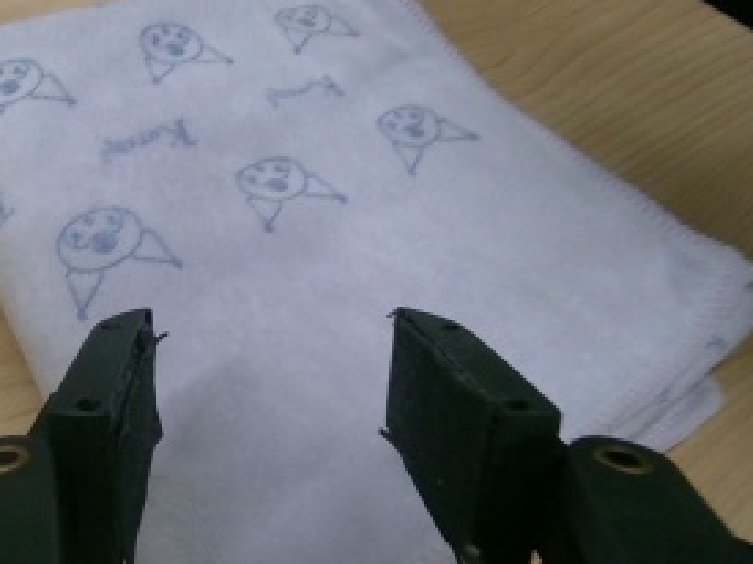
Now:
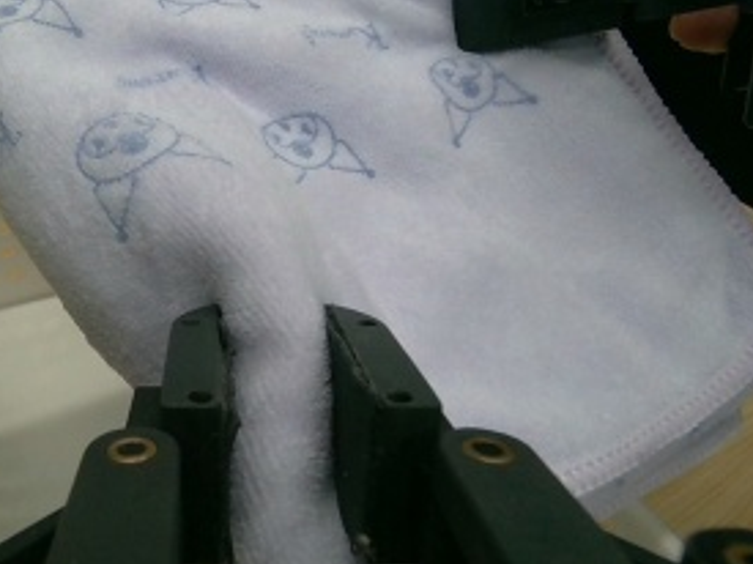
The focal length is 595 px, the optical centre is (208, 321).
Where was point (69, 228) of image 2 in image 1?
moved
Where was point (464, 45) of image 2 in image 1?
moved
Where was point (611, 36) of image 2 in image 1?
moved
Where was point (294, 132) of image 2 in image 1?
moved
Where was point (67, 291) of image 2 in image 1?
moved
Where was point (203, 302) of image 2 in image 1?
moved
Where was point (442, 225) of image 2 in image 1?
moved
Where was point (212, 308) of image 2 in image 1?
moved
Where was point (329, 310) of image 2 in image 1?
moved
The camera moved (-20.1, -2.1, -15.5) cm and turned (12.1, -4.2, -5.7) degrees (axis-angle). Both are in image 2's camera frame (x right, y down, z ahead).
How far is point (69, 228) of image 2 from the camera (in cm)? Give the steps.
Same point in image 1: it moved, so can't triangulate
Depth ≈ 10.2 cm
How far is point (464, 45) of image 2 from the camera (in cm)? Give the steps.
Same point in image 1: it moved, so can't triangulate
Depth ≈ 16.3 cm
